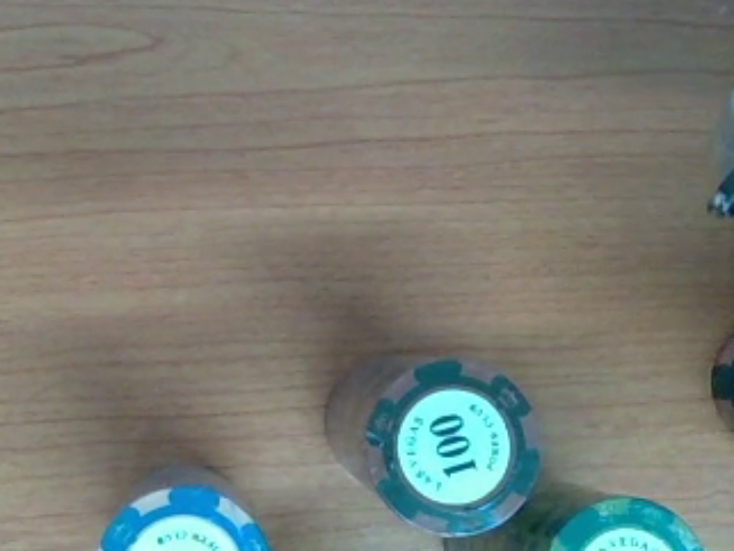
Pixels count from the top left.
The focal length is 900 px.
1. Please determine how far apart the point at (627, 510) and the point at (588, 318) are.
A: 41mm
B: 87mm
B: 87mm
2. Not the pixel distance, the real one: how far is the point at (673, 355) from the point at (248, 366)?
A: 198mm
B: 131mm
B: 131mm
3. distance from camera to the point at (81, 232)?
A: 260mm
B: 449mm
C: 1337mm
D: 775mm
A: 260mm
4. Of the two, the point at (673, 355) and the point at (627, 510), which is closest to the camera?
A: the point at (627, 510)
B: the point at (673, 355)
A: the point at (627, 510)
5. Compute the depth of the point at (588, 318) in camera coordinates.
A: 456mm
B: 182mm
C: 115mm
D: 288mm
D: 288mm
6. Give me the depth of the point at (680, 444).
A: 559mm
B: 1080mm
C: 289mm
C: 289mm
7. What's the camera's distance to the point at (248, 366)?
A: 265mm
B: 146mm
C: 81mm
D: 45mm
A: 265mm
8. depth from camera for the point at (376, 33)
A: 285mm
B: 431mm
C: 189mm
A: 285mm
